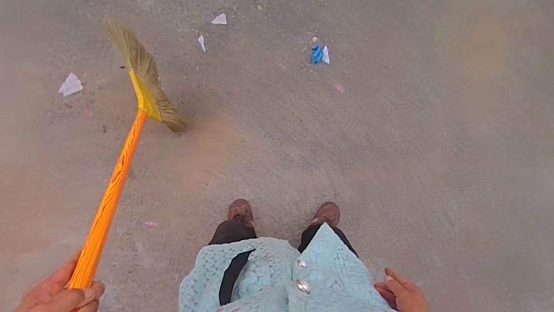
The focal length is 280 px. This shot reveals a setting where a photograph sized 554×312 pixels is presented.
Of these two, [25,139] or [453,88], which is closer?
[25,139]

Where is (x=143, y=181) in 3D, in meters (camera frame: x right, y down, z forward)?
(-0.547, 0.105, 1.164)

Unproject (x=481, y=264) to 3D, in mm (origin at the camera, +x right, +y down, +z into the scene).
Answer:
(983, 523, 1339)

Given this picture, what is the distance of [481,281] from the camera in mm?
1330

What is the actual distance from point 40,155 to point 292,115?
1030 mm

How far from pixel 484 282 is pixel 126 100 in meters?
1.825

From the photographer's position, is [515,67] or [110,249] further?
[515,67]

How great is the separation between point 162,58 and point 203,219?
0.690m

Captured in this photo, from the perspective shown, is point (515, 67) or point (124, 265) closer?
point (124, 265)

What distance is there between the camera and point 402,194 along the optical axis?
4.200ft

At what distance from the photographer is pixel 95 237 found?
42.2 centimetres

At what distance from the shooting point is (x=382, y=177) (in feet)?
4.134

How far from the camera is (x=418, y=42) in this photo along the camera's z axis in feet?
4.242

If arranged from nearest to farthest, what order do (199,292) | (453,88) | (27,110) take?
(199,292)
(27,110)
(453,88)

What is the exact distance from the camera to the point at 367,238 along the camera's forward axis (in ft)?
4.089

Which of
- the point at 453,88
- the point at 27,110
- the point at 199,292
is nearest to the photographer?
the point at 199,292

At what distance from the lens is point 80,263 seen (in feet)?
1.273

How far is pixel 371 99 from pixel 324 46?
313 mm

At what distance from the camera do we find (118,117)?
3.802ft

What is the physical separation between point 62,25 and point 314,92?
3.385 feet

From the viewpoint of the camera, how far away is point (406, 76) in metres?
1.276

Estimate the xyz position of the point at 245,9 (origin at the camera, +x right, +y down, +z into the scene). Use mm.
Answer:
(-132, -625, 1198)

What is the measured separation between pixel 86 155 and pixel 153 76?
0.484 metres
